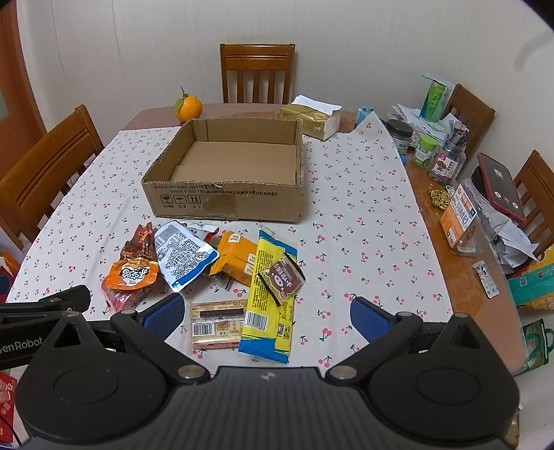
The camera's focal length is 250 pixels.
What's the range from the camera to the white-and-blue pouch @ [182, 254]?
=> 321 mm
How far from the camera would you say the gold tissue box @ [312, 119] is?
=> 560 mm
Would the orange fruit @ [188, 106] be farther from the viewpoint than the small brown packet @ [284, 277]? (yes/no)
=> Yes
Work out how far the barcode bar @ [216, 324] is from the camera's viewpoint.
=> 283 mm
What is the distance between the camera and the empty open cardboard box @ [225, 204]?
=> 384 mm
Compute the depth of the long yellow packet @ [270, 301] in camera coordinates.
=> 295 mm
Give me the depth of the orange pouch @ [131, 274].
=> 305 mm
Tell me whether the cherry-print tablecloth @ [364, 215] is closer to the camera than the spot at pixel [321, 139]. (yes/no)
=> Yes
